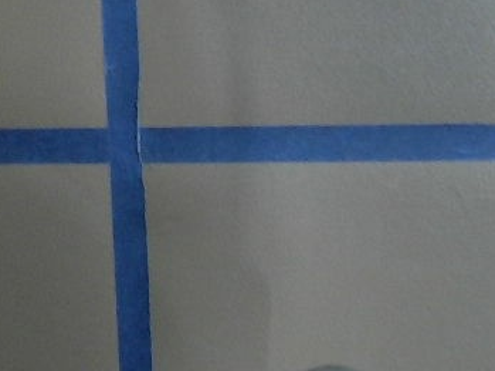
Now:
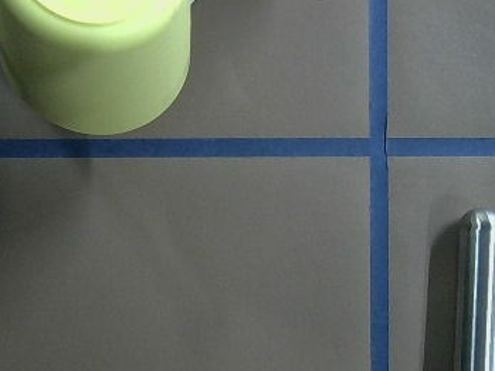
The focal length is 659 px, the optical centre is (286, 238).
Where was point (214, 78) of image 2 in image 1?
out of view
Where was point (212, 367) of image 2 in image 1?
out of view
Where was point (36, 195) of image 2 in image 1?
out of view
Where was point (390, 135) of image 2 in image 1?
[147, 123]
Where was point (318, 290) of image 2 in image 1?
out of view
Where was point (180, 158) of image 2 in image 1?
out of view
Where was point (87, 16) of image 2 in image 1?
out of view
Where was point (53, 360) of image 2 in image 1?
out of view
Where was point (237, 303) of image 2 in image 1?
out of view
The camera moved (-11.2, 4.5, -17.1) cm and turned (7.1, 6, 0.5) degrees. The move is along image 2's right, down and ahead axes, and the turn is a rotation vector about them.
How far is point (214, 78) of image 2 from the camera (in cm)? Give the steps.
Match in image 1: out of view, so can't triangulate
Depth by eye ~ 34.3 cm
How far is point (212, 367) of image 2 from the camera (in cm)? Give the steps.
Match in image 1: out of view, so can't triangulate
Depth by eye ~ 34.5 cm
